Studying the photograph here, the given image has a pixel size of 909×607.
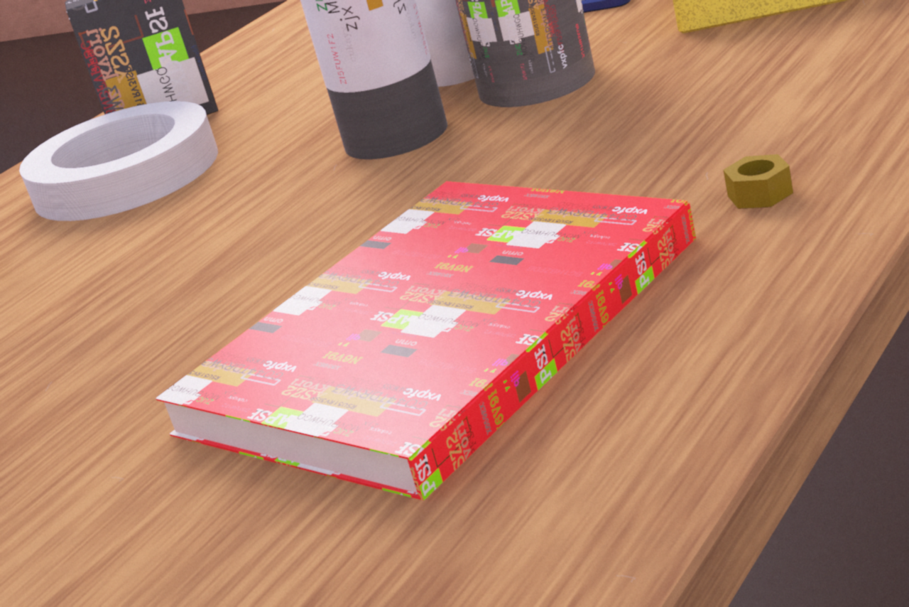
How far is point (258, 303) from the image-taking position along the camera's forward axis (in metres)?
0.69

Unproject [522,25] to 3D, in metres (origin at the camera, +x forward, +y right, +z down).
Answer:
(0.814, 0.037, -0.152)

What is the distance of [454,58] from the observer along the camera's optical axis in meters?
0.89

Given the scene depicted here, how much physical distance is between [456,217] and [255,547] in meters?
0.21

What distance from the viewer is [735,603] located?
1.43 metres

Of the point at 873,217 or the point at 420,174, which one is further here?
the point at 420,174

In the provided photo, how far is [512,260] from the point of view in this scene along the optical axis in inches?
24.65

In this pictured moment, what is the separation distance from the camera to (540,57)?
823 millimetres

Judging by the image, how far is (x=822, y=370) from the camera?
53.2cm

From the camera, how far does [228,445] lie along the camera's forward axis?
0.58 m

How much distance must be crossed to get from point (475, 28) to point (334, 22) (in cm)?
8.6

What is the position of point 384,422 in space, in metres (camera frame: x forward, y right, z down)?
(0.535, -0.025, 0.043)

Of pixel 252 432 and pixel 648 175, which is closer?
pixel 252 432

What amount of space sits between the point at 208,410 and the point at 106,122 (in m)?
0.39

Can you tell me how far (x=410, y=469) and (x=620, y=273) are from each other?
13.6 centimetres

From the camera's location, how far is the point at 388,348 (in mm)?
584

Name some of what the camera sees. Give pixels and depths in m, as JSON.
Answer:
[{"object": "nut", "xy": [758, 181], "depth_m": 0.649}]
